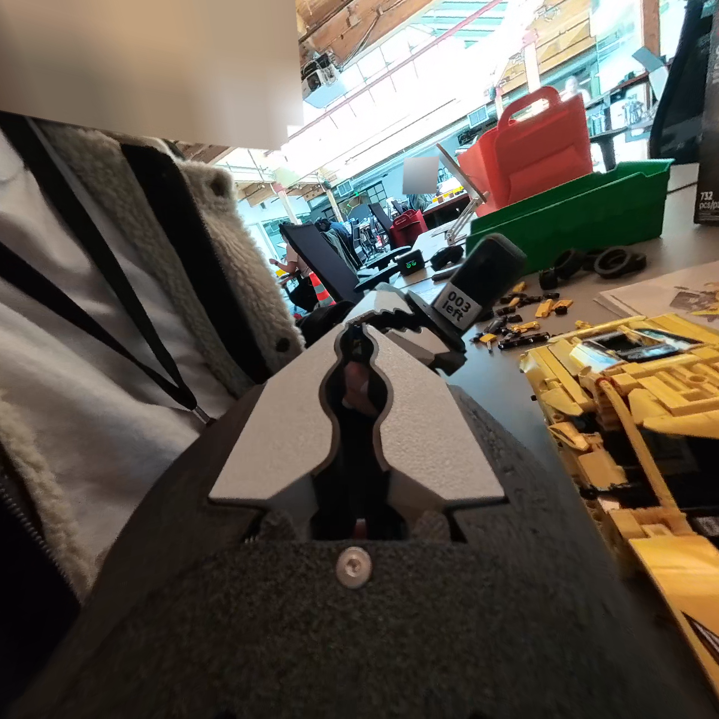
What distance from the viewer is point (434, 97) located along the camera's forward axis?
16.348 feet

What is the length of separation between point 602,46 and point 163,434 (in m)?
6.695

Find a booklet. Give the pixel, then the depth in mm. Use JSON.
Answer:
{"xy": [661, 299], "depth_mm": 317}

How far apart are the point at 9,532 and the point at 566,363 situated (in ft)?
1.084

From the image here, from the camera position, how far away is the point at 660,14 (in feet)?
11.426

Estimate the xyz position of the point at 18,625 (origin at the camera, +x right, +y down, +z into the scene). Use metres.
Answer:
(-0.141, 0.110, 0.125)

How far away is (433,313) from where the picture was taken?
0.273 m

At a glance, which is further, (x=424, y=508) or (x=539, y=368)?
(x=539, y=368)

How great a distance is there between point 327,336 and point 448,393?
52mm

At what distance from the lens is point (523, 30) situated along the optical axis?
14.567ft

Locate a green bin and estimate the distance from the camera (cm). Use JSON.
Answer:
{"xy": [564, 221], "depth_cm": 48.7}

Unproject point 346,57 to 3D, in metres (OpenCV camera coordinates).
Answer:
(-0.167, -3.905, 3.896)

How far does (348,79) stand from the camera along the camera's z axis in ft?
15.165

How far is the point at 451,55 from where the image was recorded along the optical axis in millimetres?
4694

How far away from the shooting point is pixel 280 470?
69 mm

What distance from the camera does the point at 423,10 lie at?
359.4 centimetres

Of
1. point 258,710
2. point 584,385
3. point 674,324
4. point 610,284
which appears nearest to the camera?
point 258,710

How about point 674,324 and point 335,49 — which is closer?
point 674,324

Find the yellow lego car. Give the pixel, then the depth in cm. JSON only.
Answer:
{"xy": [622, 393], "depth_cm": 16.3}

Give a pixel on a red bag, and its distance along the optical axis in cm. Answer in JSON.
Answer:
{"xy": [533, 151], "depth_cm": 90.2}

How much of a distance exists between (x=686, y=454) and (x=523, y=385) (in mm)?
139
